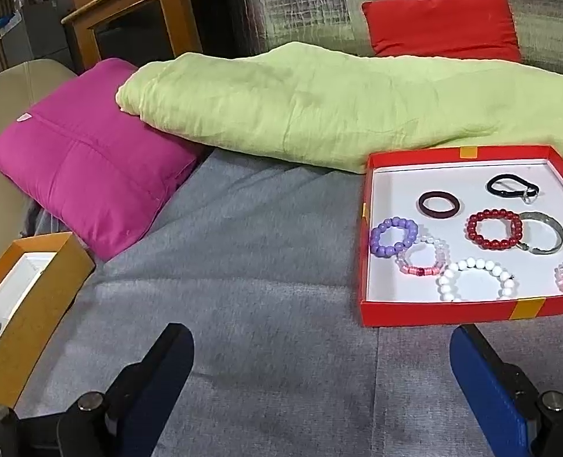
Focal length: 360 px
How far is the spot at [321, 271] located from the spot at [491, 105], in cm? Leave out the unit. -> 35.2
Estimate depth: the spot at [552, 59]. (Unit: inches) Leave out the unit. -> 28.6
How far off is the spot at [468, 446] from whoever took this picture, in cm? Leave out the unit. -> 17.8
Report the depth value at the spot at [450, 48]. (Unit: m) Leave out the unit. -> 0.760
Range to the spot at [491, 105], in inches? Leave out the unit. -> 17.0
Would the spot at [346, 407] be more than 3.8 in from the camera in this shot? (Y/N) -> Y.
